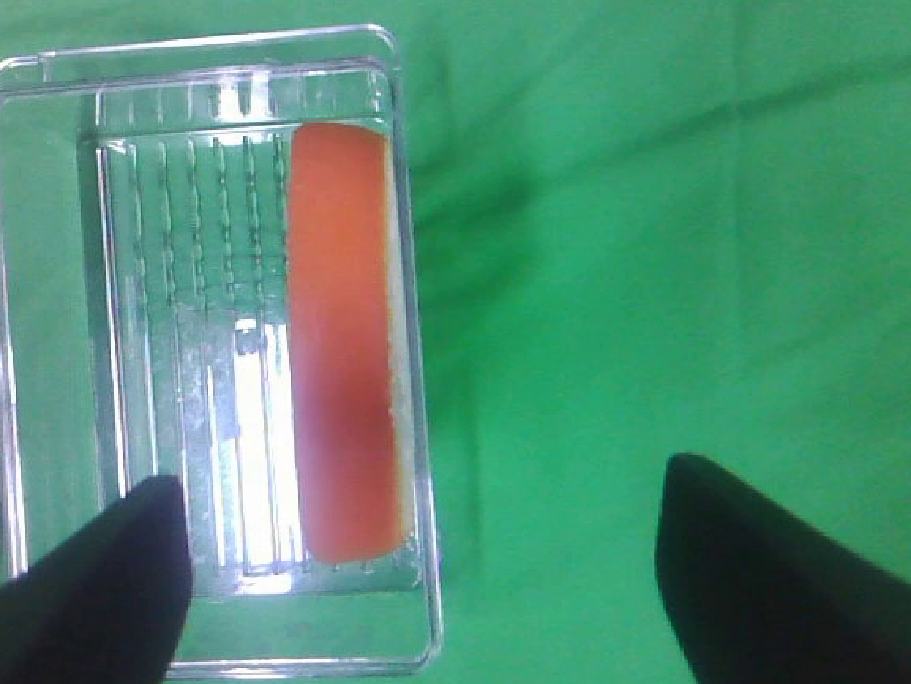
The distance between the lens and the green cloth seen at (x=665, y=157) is 0.29 m.
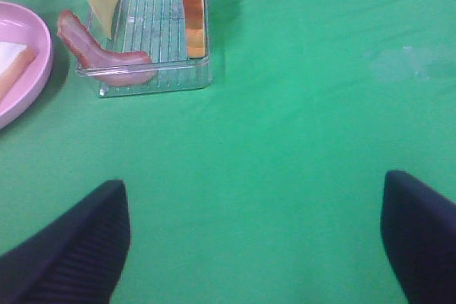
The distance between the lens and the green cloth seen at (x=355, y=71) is 0.47 m.
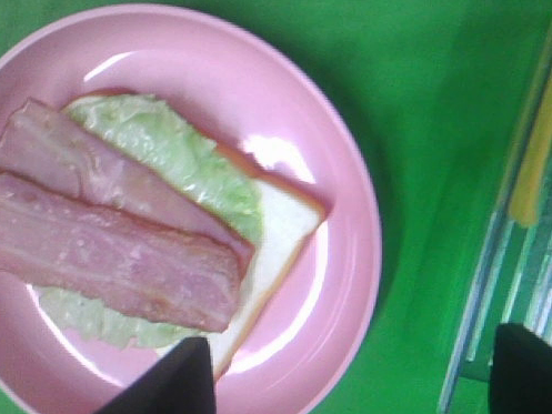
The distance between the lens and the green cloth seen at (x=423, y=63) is 0.26 m.
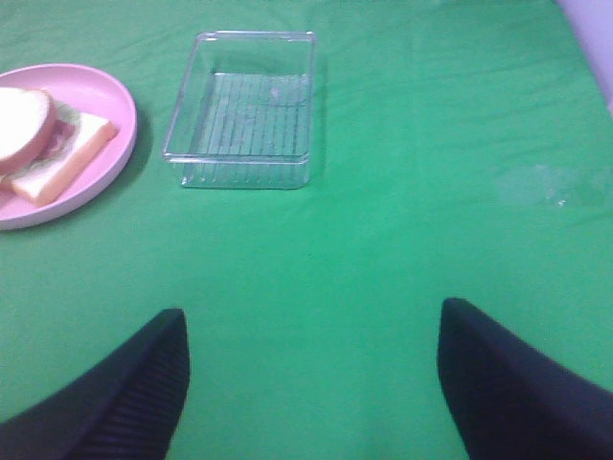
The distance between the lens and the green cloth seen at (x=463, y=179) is 0.46 m.
